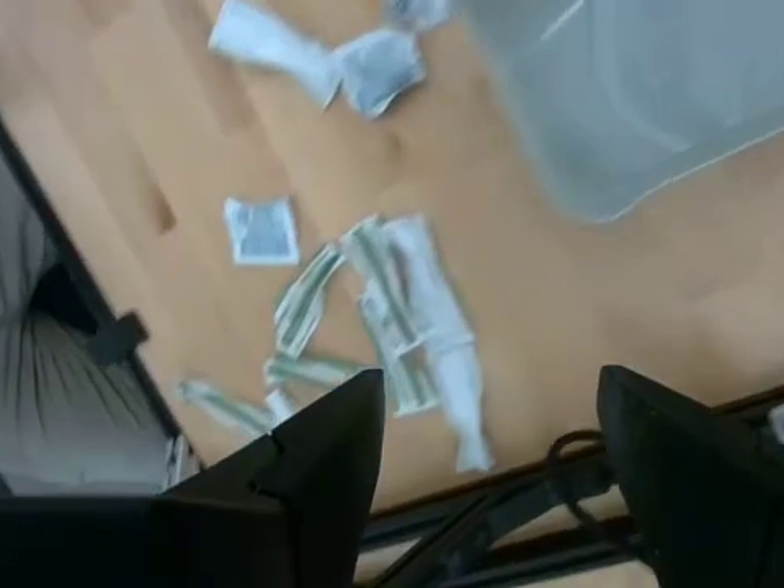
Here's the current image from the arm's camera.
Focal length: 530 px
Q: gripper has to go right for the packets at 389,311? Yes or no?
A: No
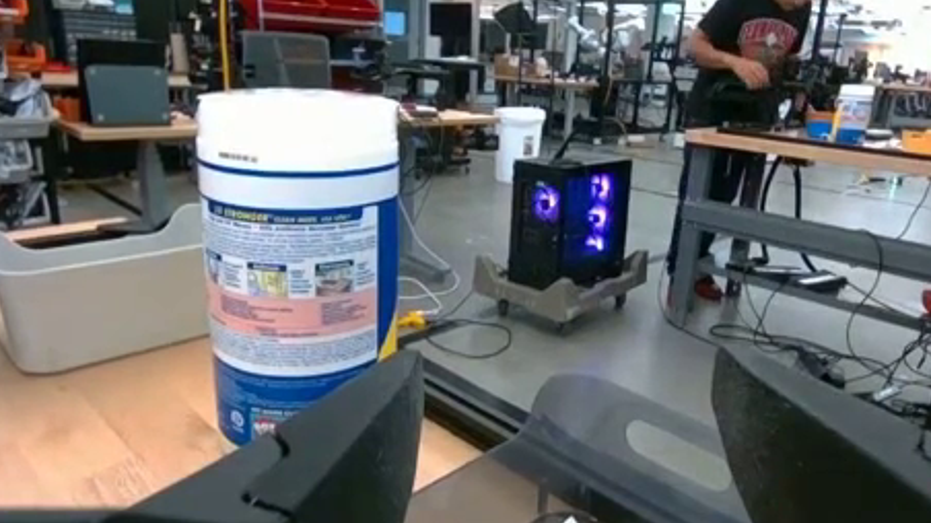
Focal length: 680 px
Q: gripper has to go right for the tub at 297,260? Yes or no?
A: No
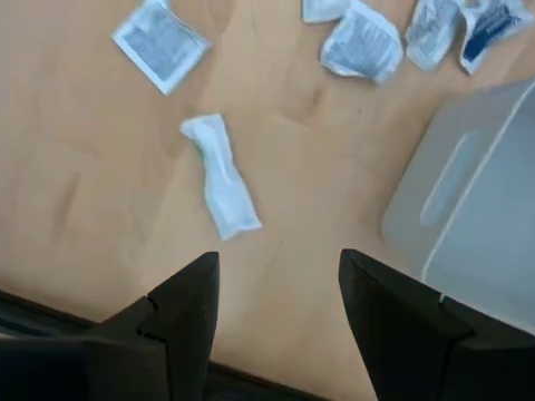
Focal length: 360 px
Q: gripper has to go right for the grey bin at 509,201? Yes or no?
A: Yes
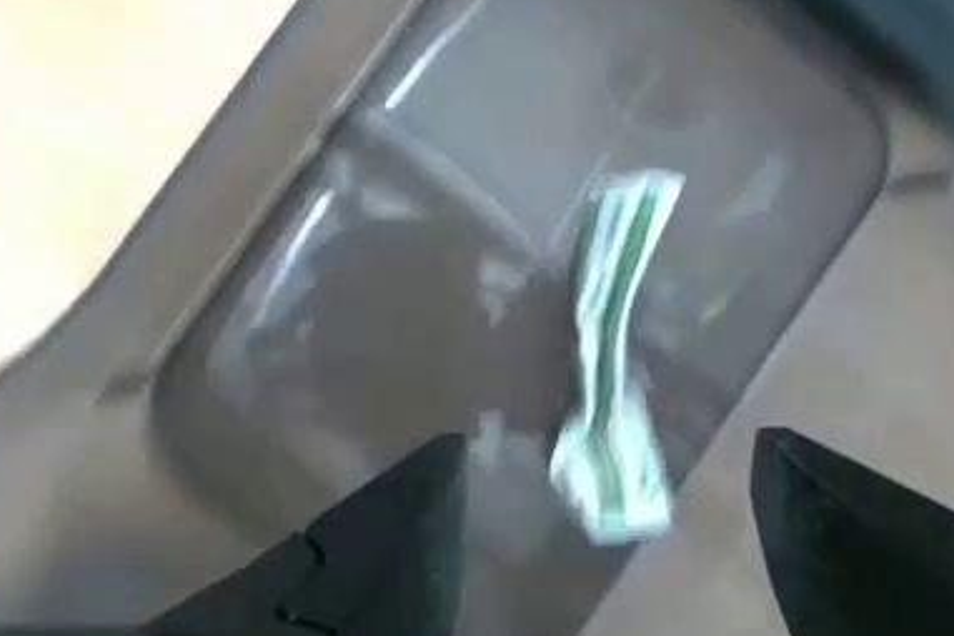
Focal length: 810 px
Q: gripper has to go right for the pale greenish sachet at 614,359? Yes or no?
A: Yes
